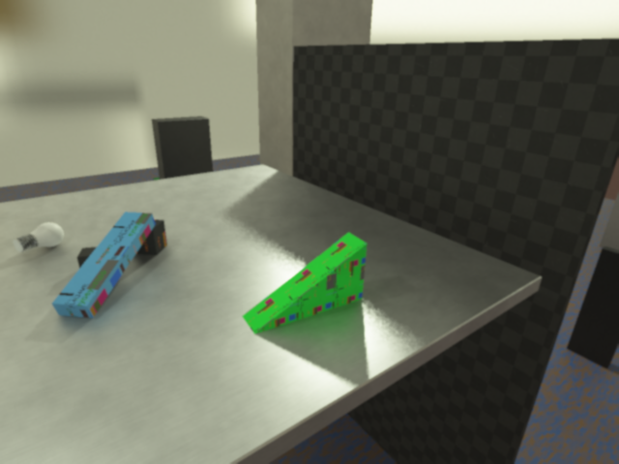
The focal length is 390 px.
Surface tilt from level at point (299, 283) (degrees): 28
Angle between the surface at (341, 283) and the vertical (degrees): 0
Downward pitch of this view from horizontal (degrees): 23
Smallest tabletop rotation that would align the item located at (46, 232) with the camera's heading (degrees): 27
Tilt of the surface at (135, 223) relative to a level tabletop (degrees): 15
